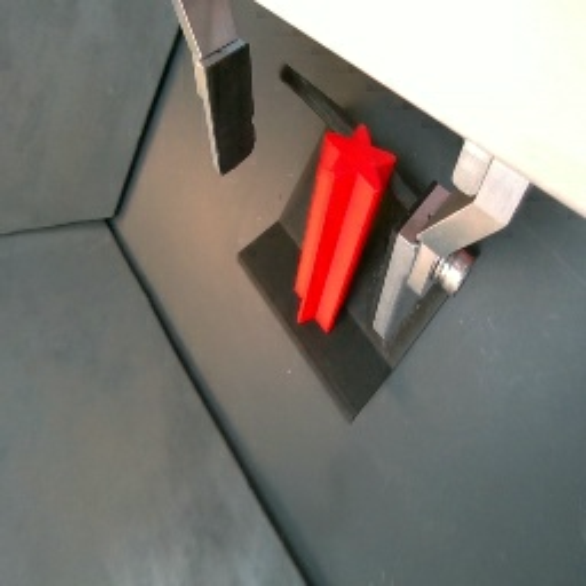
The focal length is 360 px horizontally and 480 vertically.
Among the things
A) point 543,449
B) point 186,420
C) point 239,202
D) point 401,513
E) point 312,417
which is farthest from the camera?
point 186,420

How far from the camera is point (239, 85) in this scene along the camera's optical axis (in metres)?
0.146

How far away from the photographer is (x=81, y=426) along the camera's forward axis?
324 mm

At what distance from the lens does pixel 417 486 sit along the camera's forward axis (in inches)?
9.49

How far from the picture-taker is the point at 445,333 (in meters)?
0.225

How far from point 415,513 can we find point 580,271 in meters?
0.150

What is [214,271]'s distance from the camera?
326mm

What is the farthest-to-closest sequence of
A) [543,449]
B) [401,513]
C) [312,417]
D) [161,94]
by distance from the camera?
1. [161,94]
2. [312,417]
3. [401,513]
4. [543,449]

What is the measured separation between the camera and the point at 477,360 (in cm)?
21.7

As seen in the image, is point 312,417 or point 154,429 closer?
point 312,417

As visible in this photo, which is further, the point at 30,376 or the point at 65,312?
the point at 65,312

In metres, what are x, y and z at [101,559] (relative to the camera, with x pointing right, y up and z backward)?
(-0.150, -0.163, -0.288)

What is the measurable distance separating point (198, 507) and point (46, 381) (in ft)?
0.574

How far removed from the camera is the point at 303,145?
27.0 centimetres

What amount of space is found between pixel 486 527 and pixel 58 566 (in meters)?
0.321

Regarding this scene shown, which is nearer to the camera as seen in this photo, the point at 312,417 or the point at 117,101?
the point at 312,417

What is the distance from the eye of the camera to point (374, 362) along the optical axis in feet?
0.784

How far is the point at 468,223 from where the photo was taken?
8.6cm

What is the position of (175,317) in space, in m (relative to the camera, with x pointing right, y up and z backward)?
(-0.112, -0.018, -0.358)

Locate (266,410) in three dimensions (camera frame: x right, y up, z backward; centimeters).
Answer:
(-1.7, -7.6, -30.5)

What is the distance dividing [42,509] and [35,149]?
0.260m

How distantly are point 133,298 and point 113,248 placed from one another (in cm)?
5.7

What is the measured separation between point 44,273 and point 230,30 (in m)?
0.344
